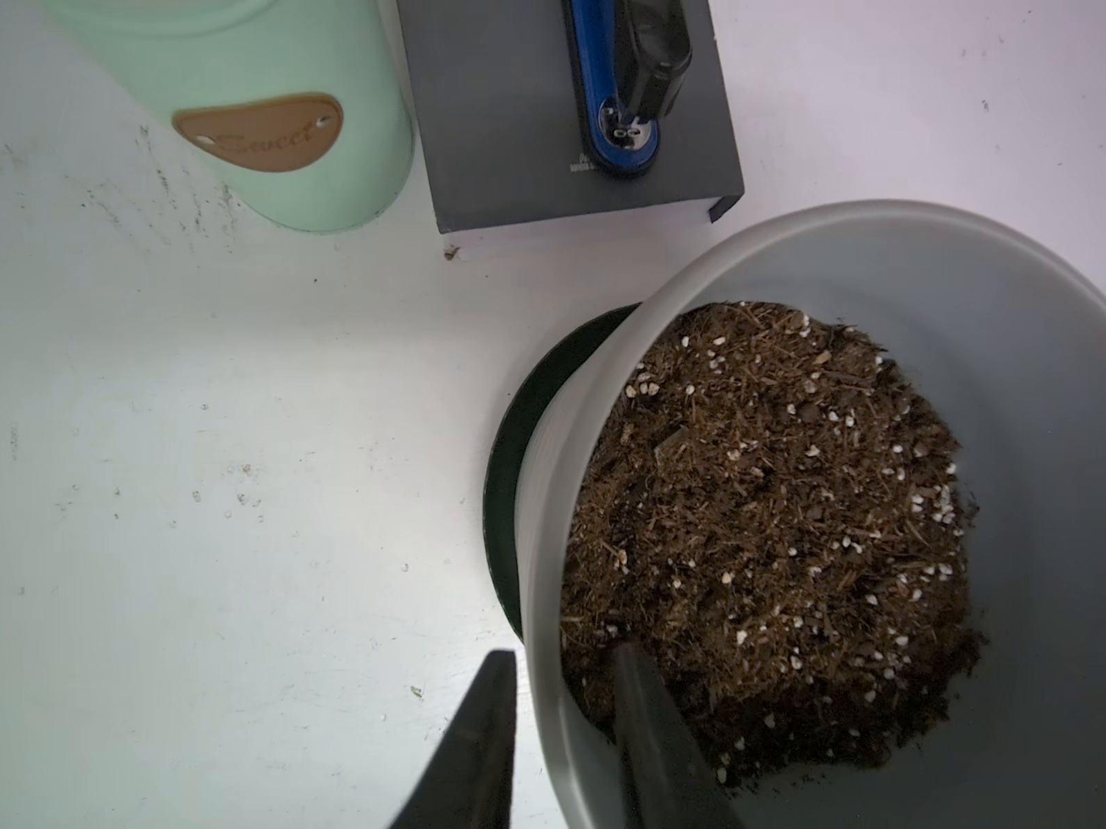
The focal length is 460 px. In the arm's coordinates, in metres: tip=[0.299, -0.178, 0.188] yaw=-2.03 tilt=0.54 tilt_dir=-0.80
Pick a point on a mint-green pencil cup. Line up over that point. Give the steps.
Mint-green pencil cup: pixel (270, 79)
Going straight down, the gripper lands at: (561, 649)
Offset right in the picture ≈ -0.088 m
Offset up in the picture ≈ 0.157 m
Picture right, in the arm's axes = (cos(yaw), sin(yaw)) = (cos(-2.03), sin(-2.03)) = (-0.443, -0.896)
Picture up, in the arm's axes = (-sin(yaw), cos(yaw)) = (0.896, -0.443)
Move = offset right · picture right + offset up · picture up = -0.088 · (-0.443, -0.896) + 0.157 · (0.896, -0.443) = (0.180, 0.009) m
Target = tip + move = (0.299, -0.178) + (0.180, 0.009) = (0.479, -0.169) m
Distance to move = √(0.180² + 0.009²) = 0.180 m
Lined up before the move (within 0.02 m)? 0.180 ≥ 0.02, so no
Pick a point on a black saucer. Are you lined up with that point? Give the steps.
Black saucer: pixel (501, 539)
Going straight down, the gripper lands at: (561, 649)
Offset right in the picture ≈ -0.005 m
Offset up in the picture ≈ -0.011 m (measured in the arm's xy plane; from this camera angle, the point appears above the landing spot)
Picture right, in the arm's axes = (cos(yaw), sin(yaw)) = (cos(-2.03), sin(-2.03)) = (-0.443, -0.896)
Picture up, in the arm's axes = (-sin(yaw), cos(yaw)) = (0.896, -0.443)
Move = offset right · picture right + offset up · picture up = -0.005 · (-0.443, -0.896) + (-0.011) · (0.896, -0.443) = (-0.008, 0.009) m
Target = tip + move = (0.299, -0.178) + (-0.008, 0.009) = (0.291, -0.169) m
Distance to move = √((-0.008)² + 0.009²) = 0.012 m
Lined up (within 0.02 m)? 0.012 < 0.02, so yes
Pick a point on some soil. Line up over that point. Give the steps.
Soil: pixel (773, 516)
Going straight down, the gripper lands at: (561, 649)
Offset right in the picture ≈ 0.099 m
Offset up in the picture ≈ 0.013 m
Picture right, in the arm's axes = (cos(yaw), sin(yaw)) = (cos(-2.03), sin(-2.03)) = (-0.443, -0.896)
Picture up, in the arm's axes = (-sin(yaw), cos(yaw)) = (0.896, -0.443)
Move = offset right · picture right + offset up · picture up = 0.099 · (-0.443, -0.896) + 0.013 · (0.896, -0.443) = (-0.032, -0.094) m
Target = tip + move = (0.299, -0.178) + (-0.032, -0.094) = (0.267, -0.272) m
Distance to move = √((-0.032)² + (-0.094)²) = 0.099 m
Lined up before the move (within 0.02 m)? 0.099 ≥ 0.02, so no
